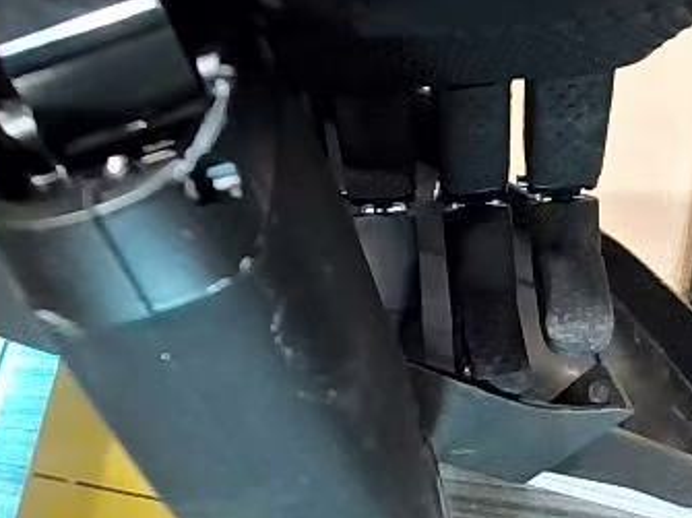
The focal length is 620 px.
Prompt: distance from camera to the spot at pixel (581, 62)?
Response: 0.076 m

Prompt: distance from camera to the spot at pixel (602, 405)?
Response: 0.119 m

Prompt: distance from camera to the spot at pixel (240, 413)?
Response: 0.067 m

